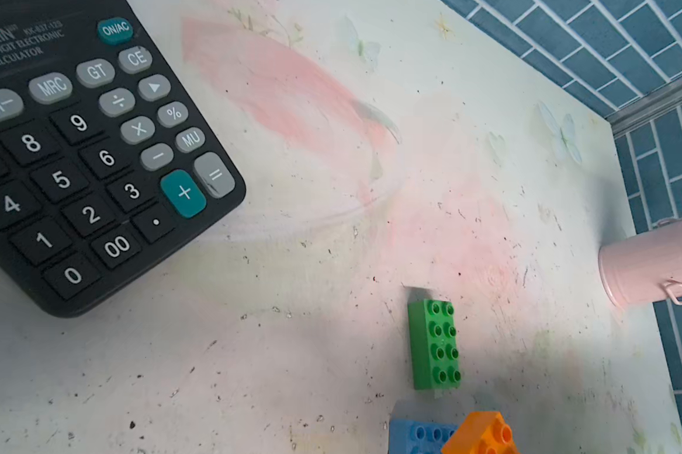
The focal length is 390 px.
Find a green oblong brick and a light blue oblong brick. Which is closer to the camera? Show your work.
Green oblong brick: pixel (433, 344), depth: about 29.7 cm
Light blue oblong brick: pixel (416, 447), depth: about 26.6 cm
Comparison: 26.6 < 29.7
Answer: light blue oblong brick
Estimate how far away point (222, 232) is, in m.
0.236
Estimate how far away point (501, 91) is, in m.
0.494
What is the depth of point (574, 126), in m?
0.619
